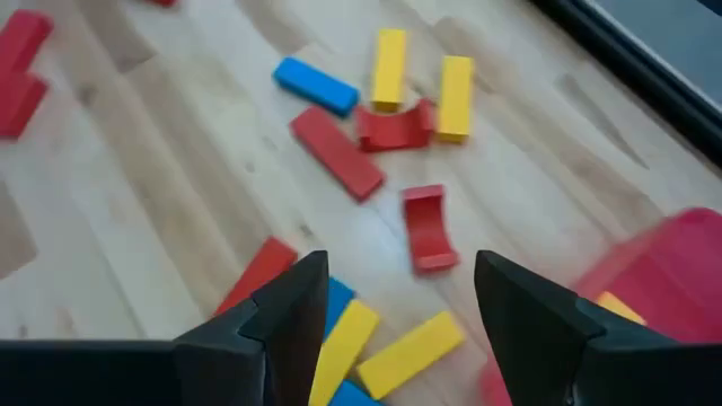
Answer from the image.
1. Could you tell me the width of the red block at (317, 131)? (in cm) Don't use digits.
Three centimetres
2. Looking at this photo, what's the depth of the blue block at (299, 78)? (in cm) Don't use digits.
Thirty-two centimetres
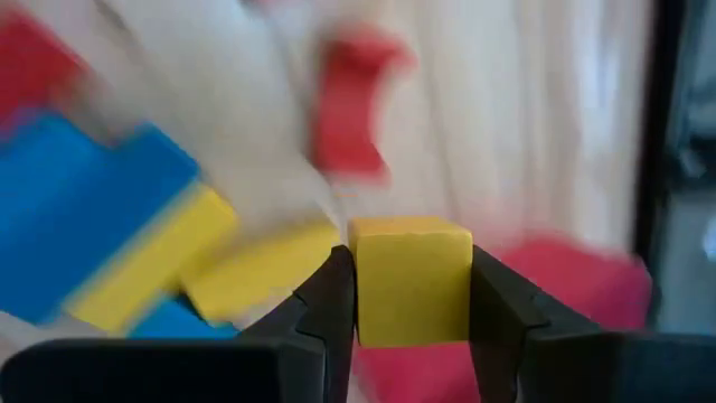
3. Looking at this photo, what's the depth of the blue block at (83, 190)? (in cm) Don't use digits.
Fourteen centimetres
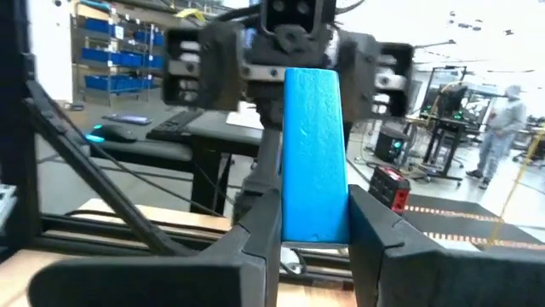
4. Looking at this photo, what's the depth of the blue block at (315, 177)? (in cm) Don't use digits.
Ten centimetres
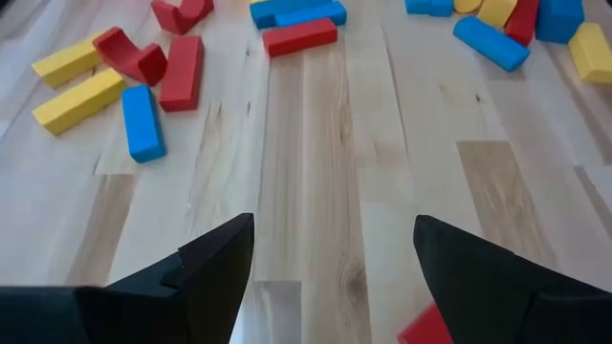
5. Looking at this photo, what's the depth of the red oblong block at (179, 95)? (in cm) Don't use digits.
Twenty-seven centimetres
